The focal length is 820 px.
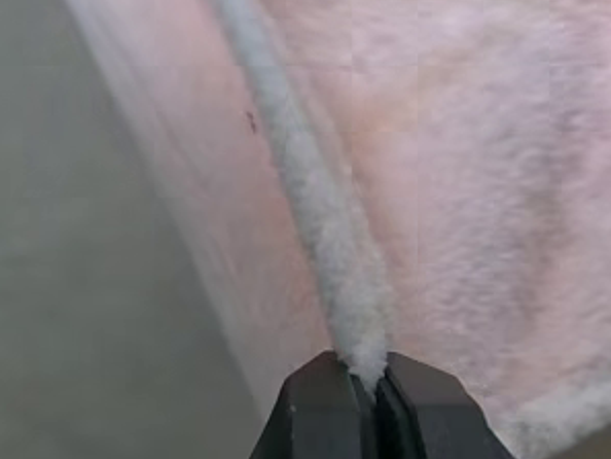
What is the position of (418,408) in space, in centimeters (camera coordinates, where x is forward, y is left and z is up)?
(7.7, -1.1, -1.7)

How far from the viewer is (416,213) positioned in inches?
5.34

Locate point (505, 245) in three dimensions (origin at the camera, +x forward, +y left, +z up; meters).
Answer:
(0.136, -0.033, -0.003)

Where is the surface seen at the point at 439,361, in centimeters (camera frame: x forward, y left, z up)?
(12.3, -2.0, -2.0)

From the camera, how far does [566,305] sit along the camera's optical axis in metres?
0.134

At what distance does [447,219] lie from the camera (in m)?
0.136

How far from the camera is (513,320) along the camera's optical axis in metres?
0.130

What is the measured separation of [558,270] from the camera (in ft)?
0.450

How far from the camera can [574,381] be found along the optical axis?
0.129 meters

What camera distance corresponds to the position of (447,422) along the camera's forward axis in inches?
2.96

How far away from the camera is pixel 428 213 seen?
0.136 m

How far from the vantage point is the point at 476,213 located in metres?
0.138

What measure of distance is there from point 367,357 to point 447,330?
38 millimetres
